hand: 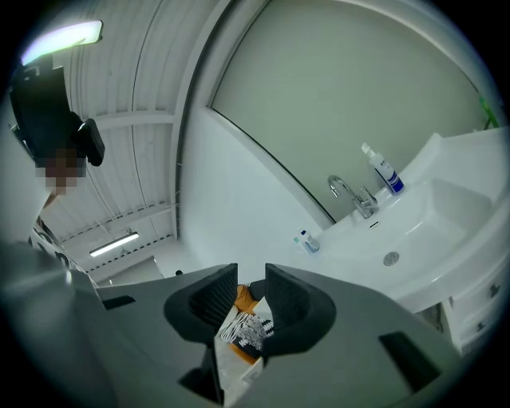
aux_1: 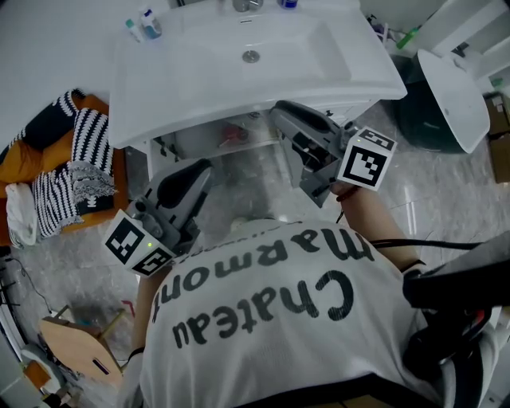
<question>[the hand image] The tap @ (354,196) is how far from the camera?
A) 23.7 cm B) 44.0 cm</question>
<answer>B</answer>
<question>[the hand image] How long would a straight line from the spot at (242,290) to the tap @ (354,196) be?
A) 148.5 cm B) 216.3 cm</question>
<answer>A</answer>
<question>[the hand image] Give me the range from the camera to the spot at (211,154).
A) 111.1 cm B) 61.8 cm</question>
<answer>A</answer>
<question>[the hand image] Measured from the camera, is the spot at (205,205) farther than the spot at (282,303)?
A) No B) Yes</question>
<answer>B</answer>
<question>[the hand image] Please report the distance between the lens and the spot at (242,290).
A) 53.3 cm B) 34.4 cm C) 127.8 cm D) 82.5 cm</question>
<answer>C</answer>
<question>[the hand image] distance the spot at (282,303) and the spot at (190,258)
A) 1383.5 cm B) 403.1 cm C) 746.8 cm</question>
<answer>B</answer>
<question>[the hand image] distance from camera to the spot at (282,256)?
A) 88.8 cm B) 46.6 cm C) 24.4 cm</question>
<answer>A</answer>
